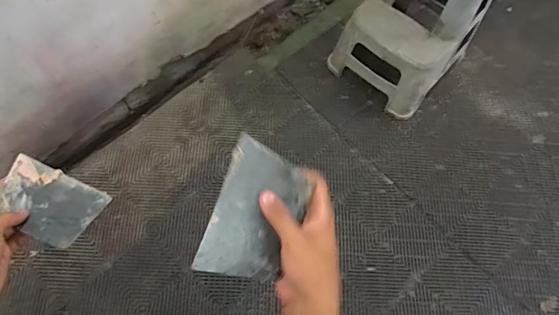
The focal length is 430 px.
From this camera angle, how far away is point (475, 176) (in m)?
1.762

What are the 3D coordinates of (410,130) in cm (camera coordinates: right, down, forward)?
(55.9, -11.5, 185.0)

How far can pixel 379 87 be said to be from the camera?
1.801 metres

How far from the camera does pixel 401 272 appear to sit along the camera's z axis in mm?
1602

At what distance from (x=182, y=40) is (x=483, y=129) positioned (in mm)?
1315

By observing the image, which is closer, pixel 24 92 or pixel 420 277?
pixel 24 92

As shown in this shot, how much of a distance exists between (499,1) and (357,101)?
2.911 ft

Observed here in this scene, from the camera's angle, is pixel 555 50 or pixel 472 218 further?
pixel 555 50

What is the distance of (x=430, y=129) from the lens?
185.2 cm

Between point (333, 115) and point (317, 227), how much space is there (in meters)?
1.449

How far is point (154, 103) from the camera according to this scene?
2037 mm

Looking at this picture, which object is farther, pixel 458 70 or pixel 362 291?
pixel 458 70

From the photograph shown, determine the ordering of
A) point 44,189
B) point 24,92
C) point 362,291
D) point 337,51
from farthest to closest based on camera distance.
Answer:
1. point 337,51
2. point 362,291
3. point 24,92
4. point 44,189

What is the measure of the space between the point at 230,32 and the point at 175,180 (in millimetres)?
753

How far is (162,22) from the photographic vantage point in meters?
1.593

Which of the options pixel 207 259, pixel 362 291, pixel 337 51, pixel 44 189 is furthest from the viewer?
pixel 337 51

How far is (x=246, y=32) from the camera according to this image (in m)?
2.099

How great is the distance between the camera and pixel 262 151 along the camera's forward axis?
0.469 meters

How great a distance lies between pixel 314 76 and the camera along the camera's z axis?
1934 mm

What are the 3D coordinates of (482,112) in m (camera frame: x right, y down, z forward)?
(0.866, -0.191, 1.862)

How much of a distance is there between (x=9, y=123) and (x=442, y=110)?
170.5cm

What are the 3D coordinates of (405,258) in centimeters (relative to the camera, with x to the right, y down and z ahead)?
(47.1, 37.9, 162.8)

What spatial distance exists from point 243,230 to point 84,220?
299mm
